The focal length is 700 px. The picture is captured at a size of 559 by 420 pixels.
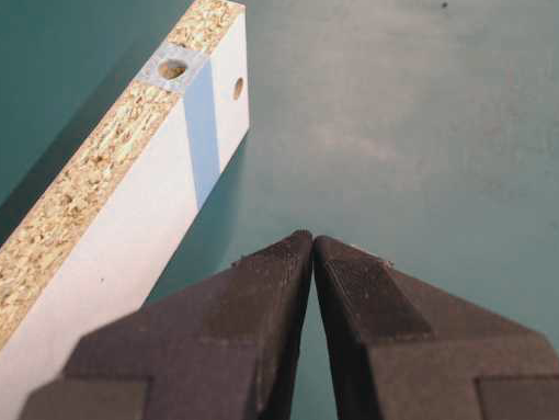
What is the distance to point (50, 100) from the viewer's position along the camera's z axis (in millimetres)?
234

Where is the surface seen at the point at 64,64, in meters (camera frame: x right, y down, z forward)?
(-0.074, -0.050, 0.244)

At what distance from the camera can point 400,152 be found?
0.230 metres

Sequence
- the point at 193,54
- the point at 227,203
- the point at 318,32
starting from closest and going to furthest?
1. the point at 193,54
2. the point at 227,203
3. the point at 318,32

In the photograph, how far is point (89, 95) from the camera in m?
0.236

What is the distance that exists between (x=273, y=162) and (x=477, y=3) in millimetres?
117

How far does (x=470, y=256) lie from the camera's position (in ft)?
0.688

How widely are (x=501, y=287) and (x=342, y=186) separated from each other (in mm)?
57

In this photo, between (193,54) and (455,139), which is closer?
(193,54)

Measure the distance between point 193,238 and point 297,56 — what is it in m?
0.086

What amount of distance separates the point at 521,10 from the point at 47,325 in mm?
223

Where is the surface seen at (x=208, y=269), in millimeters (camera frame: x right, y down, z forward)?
(-20, 17, 200)

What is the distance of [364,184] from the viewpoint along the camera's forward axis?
0.728 feet

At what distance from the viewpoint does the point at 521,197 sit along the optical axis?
0.725ft

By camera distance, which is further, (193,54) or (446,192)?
(446,192)

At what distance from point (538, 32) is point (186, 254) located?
166mm

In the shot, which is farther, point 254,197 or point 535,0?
point 535,0

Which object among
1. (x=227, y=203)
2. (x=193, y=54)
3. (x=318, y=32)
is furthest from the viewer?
(x=318, y=32)

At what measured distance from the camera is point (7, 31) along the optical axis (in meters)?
0.251

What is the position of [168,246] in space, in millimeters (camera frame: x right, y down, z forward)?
(-30, 10, 191)

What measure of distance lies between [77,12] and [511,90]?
0.524 feet

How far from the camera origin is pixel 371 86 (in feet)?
0.806

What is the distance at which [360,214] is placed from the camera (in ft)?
0.710
